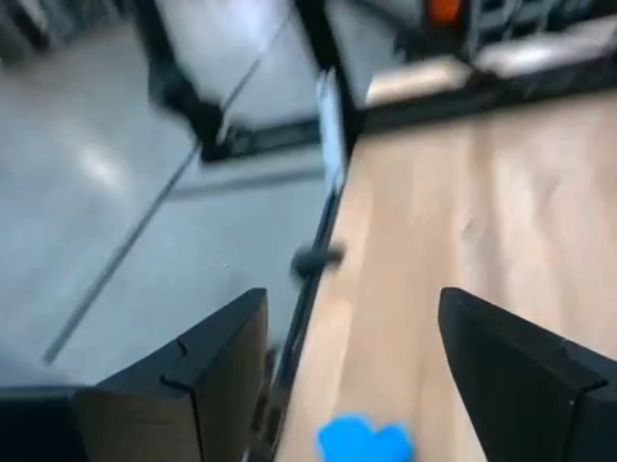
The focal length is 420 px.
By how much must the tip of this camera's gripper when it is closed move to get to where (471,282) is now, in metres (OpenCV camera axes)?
(0.138, 0.028, 0.271)

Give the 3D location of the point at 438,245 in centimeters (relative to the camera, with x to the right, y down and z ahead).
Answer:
(13.4, 1.5, 42.5)

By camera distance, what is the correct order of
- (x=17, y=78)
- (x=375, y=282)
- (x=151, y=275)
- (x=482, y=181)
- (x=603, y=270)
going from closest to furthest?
(x=603, y=270), (x=375, y=282), (x=482, y=181), (x=151, y=275), (x=17, y=78)

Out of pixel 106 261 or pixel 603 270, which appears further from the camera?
pixel 106 261

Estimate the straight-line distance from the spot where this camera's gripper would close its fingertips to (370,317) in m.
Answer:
0.30

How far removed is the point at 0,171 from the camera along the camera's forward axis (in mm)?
3904

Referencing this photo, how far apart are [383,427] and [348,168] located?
363 millimetres

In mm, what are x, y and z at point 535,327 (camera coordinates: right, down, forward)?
(43, 18, 78)

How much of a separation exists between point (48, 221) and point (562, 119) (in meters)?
3.17

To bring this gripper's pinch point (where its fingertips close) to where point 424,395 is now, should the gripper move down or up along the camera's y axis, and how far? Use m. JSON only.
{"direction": "down", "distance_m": 0.110}

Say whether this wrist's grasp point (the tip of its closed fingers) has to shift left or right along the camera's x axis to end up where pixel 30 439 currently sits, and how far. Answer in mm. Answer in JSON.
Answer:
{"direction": "left", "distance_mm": 36}

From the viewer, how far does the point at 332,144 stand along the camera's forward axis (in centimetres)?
56.0

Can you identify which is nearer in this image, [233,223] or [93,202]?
[233,223]

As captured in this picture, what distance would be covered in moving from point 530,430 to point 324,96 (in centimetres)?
53.8

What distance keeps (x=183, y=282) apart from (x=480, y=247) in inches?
66.89

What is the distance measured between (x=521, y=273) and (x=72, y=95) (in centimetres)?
544.5

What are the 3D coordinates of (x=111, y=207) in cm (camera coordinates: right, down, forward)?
(-127.8, -15.3, 270.0)

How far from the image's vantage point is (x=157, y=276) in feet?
6.61

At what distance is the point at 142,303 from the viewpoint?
6.268ft

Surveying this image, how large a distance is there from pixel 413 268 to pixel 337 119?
9.72 inches

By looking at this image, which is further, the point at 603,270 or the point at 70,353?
the point at 70,353

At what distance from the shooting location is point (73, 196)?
3.01 metres

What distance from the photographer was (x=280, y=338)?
1.375 feet

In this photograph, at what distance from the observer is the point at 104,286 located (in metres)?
2.10

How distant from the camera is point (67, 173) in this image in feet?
11.04

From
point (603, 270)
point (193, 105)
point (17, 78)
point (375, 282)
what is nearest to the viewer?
point (603, 270)

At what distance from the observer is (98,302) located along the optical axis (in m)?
2.03
